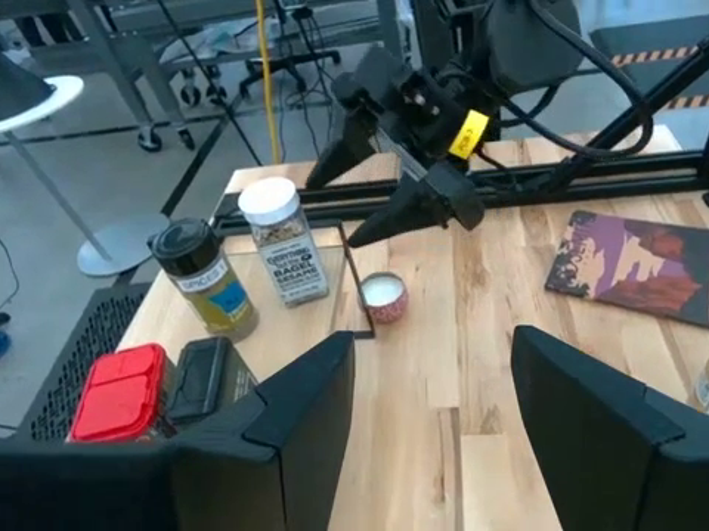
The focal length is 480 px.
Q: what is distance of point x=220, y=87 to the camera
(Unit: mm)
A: 3061
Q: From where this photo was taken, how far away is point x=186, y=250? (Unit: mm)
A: 352
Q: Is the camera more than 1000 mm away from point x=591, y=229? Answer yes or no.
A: no
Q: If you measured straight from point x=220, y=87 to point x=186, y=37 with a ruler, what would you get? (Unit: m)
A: 0.592
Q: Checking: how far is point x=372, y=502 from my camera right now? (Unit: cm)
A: 44.1
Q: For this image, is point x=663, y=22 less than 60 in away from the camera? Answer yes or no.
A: no
